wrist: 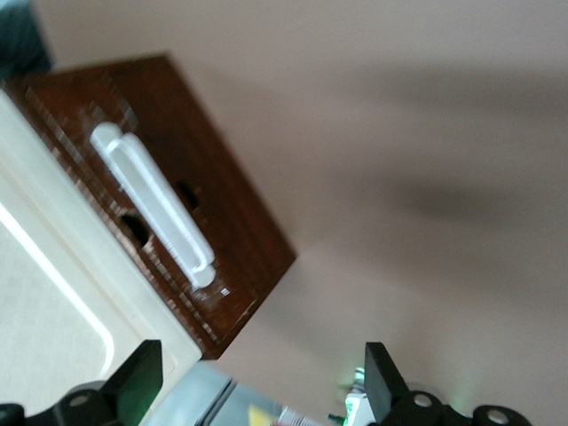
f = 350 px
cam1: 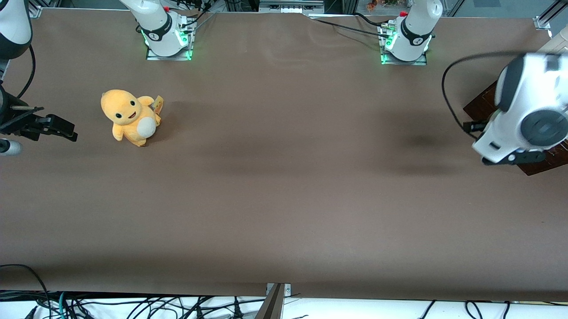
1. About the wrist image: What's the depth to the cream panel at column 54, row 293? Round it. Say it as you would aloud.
twelve inches
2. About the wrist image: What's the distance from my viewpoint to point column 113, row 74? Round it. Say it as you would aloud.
fifteen inches
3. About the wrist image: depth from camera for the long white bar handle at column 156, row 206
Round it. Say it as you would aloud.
fifteen inches
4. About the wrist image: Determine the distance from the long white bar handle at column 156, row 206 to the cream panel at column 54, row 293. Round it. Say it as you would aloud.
five inches
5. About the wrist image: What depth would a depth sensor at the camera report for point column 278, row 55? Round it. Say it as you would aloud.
fifteen inches
